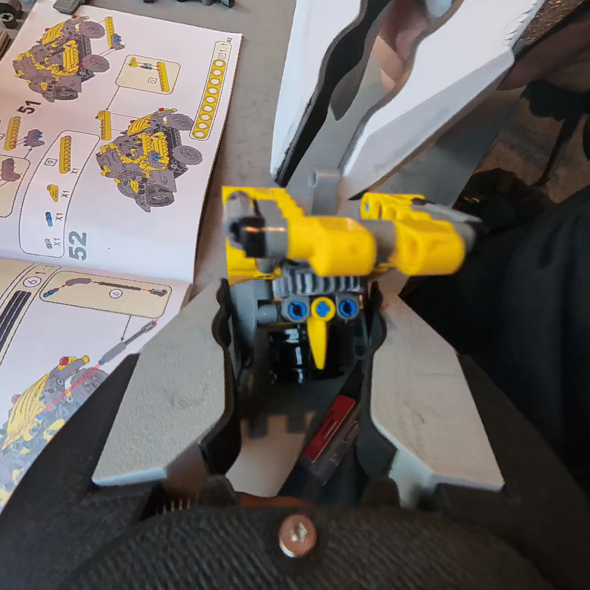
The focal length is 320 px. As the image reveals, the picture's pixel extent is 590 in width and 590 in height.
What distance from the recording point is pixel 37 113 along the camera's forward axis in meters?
0.175

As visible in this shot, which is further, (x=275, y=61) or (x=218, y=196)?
(x=275, y=61)

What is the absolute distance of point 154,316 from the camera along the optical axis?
5.37 inches

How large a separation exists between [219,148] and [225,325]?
0.126 metres

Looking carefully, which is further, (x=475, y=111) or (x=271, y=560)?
(x=475, y=111)

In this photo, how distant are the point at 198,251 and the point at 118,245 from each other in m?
0.035

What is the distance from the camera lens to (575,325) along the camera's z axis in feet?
0.431

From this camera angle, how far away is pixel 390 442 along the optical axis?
6.5 centimetres

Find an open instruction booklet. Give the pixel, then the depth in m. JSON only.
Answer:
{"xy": [93, 145], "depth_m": 0.168}

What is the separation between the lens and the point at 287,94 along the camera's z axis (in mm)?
105

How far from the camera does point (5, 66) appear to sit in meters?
0.190

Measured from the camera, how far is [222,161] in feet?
0.611

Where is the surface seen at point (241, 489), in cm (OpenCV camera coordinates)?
(-2.1, 7.9, 12.5)

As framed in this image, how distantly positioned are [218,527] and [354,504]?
98 mm

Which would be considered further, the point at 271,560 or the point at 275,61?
the point at 275,61

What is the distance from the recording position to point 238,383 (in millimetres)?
133

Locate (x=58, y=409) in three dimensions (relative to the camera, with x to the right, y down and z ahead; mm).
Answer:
(-87, 43, 117)

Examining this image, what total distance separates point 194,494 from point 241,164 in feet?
0.550
